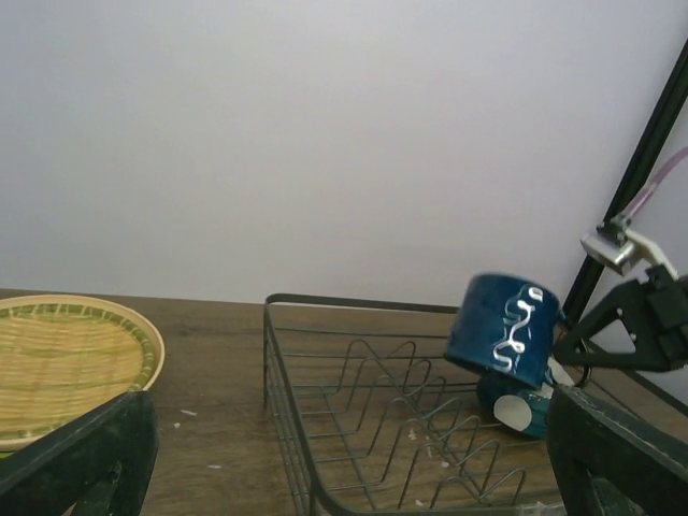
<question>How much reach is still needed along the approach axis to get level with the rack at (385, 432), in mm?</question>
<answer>259mm from the fingertips.</answer>
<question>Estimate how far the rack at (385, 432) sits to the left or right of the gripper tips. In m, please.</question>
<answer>0.04m right to line up with the rack at (385, 432).</answer>
